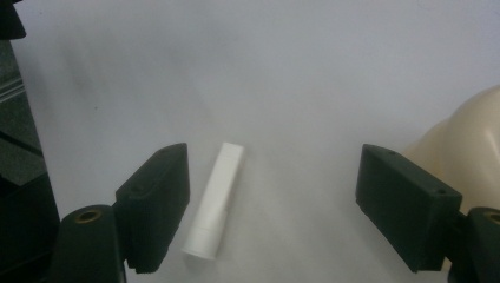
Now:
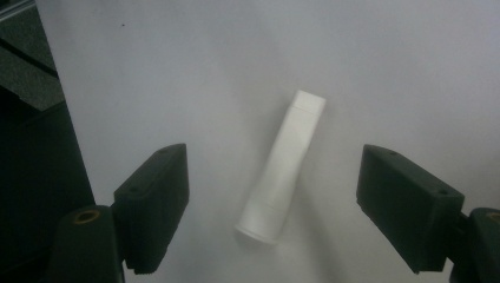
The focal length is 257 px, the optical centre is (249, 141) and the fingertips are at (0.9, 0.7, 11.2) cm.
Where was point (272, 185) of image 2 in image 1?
[207, 213]
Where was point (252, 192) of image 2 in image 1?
[194, 221]
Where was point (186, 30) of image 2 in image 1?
[143, 106]
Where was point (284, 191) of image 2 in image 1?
[218, 217]
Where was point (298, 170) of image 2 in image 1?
[227, 200]
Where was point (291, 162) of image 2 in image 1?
[221, 195]
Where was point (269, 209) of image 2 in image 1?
[207, 232]
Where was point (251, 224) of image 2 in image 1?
[195, 245]
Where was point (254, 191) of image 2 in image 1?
[195, 220]
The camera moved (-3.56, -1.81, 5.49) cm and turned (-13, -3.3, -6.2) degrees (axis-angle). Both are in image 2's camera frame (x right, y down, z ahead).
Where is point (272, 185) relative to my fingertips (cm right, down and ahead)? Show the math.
In image 1: (207, 213)
Lens distortion: small
Corrected for the turn = (207, 213) rotated by (13, 3.3, 6.2) degrees = (219, 149)
Shift in x = 219 - 272 = -53 px
Pixels from centre = 219 - 249 = -30 px
Depth = (focal length × move right - pixels from centre × move ahead) / shift = (257 × (-3.56) - (-30) × 5.49) / (-53) = (-914.92 - (-164.7)) / (-53) = -750.22 / (-53) = 14.2 cm
Right of the camera = (x - centre x) × depth / focal length = (272 - 249) × 14.2 / 257 = 1.3 cm
Down from the camera = (y - centre y) × depth / focal length = (185 - 141) × 14.2 / 257 = 2.4 cm
Offset = (right, down, depth) - fingertips = (1.3, 2.4, 14.2) - (0.9, 0.7, 11.2) = (0.4, 1.7, 3.0) cm
Between the fingers? no
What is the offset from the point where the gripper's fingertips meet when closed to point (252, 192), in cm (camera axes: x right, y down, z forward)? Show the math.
In image 1: (194, 221)
Lens distortion: small
Corrected for the turn = (194, 221) rotated by (13, 3.3, 6.2) degrees = (206, 155)
Shift in x = 206 - 252 = -46 px
Pixels from centre = 206 - 249 = -43 px
Depth = (focal length × move right - pixels from centre × move ahead) / shift = (257 × (-3.56) - (-43) × 5.49) / (-46) = (-914.92 - (-236.07)) / (-46) = -678.85 / (-46) = 14.8 cm
Right of the camera = (x - centre x) × depth / focal length = (252 - 249) × 14.8 / 257 = 0.2 cm
Down from the camera = (y - centre y) × depth / focal length = (192 - 141) × 14.8 / 257 = 2.9 cm
Offset = (right, down, depth) - fingertips = (0.2, 2.9, 14.8) - (0.9, 0.7, 11.2) = (-0.7, 2.2, 3.6) cm
Between the fingers? no
